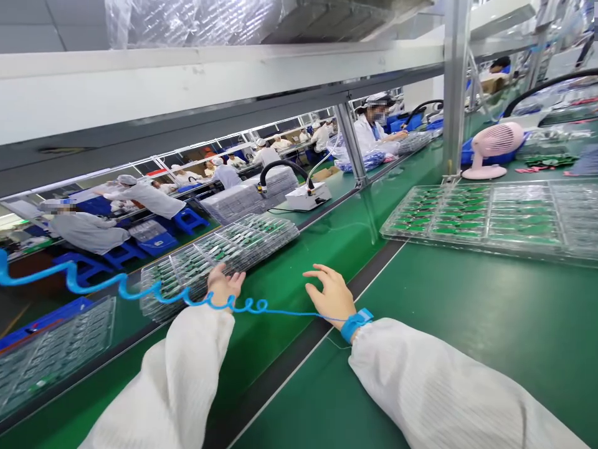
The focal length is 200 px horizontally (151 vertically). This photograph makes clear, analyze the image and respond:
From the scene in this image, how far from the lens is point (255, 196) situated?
2.109 m

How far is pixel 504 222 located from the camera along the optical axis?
43.7 centimetres

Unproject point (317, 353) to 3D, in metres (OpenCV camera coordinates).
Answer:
(0.031, 0.282, 0.321)

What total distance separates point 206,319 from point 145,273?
55.7cm

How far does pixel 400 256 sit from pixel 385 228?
109mm

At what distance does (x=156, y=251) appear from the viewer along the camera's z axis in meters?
3.266

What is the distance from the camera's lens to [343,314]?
1.058 ft

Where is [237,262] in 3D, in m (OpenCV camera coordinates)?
(-0.184, 0.154, 0.584)

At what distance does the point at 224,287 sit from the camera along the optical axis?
38.2 cm

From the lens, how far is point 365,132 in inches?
71.80

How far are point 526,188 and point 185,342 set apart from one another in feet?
2.852

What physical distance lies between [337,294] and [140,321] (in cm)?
59.1

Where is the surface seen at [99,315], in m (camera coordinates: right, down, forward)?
(-0.666, 0.408, 0.639)

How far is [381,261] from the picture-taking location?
46.9 centimetres

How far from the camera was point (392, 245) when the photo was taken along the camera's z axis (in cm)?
51.2

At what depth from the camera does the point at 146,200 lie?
10.847 feet
